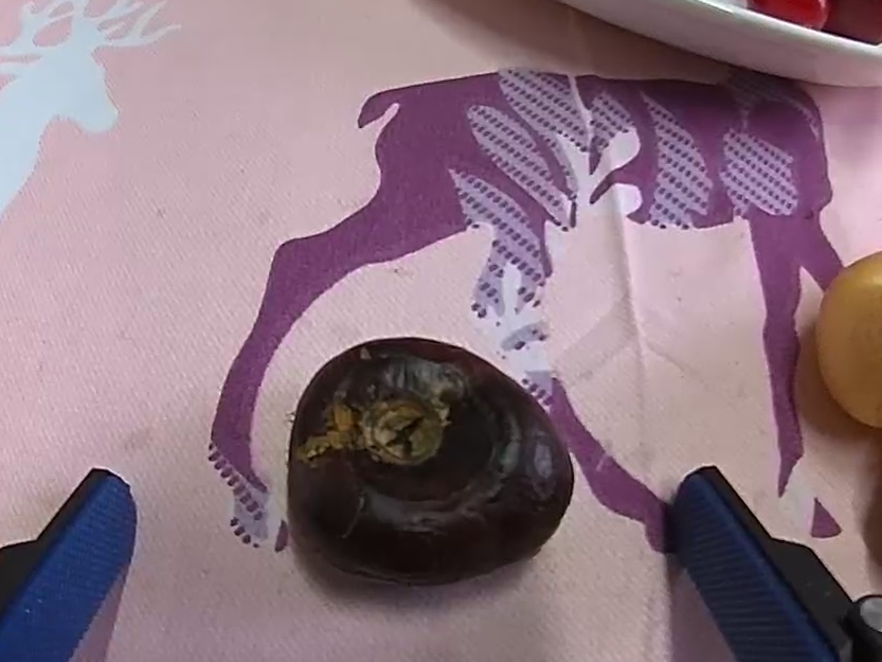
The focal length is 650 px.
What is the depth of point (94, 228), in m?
0.147
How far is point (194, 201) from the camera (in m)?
0.152
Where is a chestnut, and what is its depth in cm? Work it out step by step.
Pixel: (426, 470)
Edges: (288, 461), (570, 461)
Size in the image = 570 − 288 = 282 px
Real size ≈ 4.5 cm
Distance from the camera = focal length × real size ÷ size in the image = 650 × 4.5 ÷ 282 = 10.4 cm
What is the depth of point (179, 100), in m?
0.173
